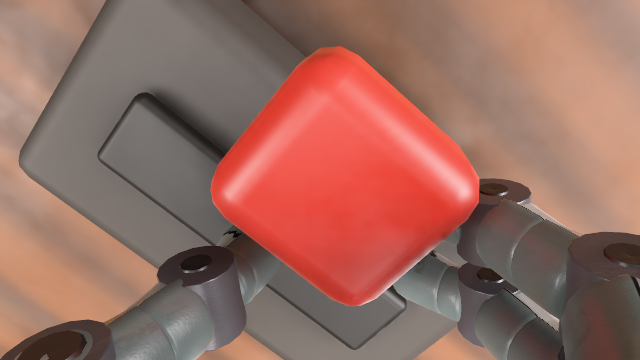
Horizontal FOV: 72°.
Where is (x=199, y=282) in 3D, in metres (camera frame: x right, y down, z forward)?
(-0.027, 0.023, 0.097)

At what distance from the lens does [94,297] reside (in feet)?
0.767

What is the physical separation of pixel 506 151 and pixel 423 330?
0.082 metres

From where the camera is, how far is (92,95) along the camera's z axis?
13.7 cm

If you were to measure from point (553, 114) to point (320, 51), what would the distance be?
132mm

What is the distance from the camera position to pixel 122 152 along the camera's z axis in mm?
134

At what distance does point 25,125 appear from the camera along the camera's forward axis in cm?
20.0

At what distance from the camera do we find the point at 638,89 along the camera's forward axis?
16.9cm

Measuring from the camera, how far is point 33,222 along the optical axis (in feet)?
0.721

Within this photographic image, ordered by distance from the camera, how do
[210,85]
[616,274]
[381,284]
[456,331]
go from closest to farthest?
[616,274] < [381,284] < [210,85] < [456,331]

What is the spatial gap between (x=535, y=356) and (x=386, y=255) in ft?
0.119

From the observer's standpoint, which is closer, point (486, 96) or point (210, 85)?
point (210, 85)

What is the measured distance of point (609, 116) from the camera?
0.174 m

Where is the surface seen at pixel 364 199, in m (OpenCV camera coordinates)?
(0.008, 0.004, 0.082)

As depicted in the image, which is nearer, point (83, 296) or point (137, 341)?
point (137, 341)

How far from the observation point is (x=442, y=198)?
8.0 centimetres

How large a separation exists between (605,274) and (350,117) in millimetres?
47

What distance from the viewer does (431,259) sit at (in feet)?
0.393

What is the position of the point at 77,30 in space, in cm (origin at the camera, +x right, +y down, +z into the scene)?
(-10.0, -6.2, 18.2)

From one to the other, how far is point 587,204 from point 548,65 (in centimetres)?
6.4

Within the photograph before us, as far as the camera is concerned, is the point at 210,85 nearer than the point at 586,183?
Yes

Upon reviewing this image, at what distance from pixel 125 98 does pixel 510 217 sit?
0.114 meters

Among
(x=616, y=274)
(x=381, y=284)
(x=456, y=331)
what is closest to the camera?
(x=616, y=274)
